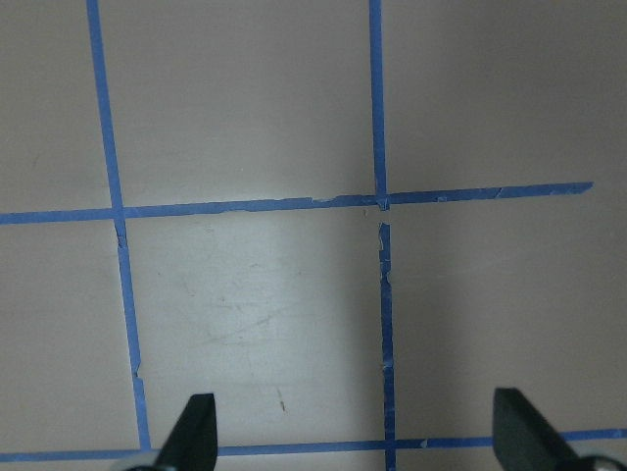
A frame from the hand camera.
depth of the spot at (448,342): 16.9 in
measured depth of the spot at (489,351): 16.9 in
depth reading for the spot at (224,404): 17.4 in
